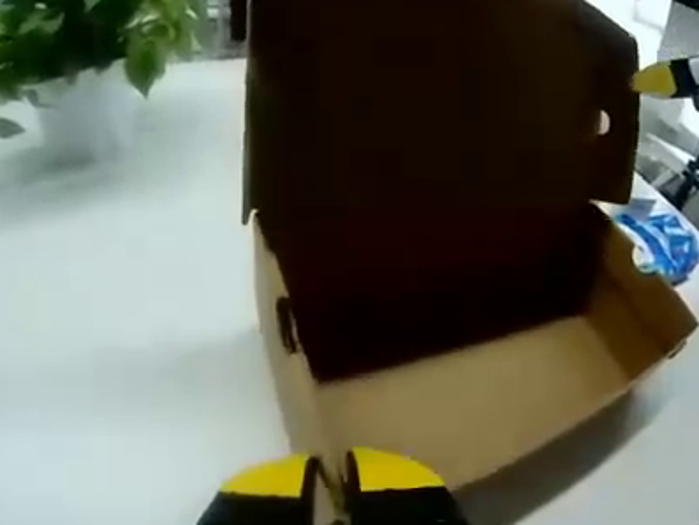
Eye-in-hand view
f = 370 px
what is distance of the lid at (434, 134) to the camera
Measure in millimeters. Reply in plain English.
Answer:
That's 193mm.
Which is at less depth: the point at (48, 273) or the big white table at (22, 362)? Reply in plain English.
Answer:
The big white table at (22, 362) is closer.
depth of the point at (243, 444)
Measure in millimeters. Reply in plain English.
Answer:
Depth: 182mm.
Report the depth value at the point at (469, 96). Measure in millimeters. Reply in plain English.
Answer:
187mm.
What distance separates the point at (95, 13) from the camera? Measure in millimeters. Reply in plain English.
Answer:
Around 252mm.
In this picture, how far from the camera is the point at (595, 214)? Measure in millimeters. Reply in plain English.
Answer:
270mm or so.
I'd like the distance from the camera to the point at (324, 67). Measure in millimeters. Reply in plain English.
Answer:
157mm or so.
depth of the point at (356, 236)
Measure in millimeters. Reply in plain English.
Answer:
Approximately 213mm.
